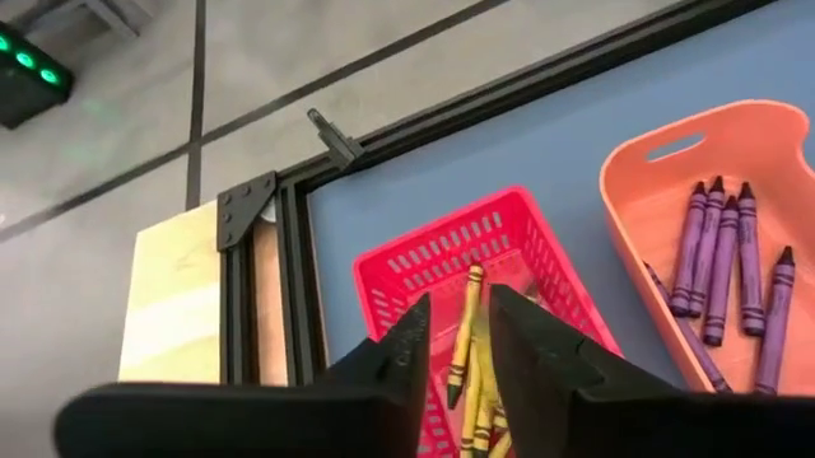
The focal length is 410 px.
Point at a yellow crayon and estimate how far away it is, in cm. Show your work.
Pixel: (476, 272)
Edges: (449, 408), (477, 265)
Span in pixels = sqrt((477 - 449)^2 + (408 - 265)^2) = 146 px
Physical span ≈ 9.3 cm
Depth = focal length * physical span / span in pixels = 410 * 9.3 / 146 = 26.1 cm
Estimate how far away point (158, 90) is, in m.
2.103
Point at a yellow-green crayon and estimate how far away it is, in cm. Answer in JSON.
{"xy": [485, 407], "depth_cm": 24.3}
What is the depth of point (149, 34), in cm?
238.2
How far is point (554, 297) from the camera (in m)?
0.243
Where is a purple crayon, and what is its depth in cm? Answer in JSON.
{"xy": [768, 373], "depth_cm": 20.7}
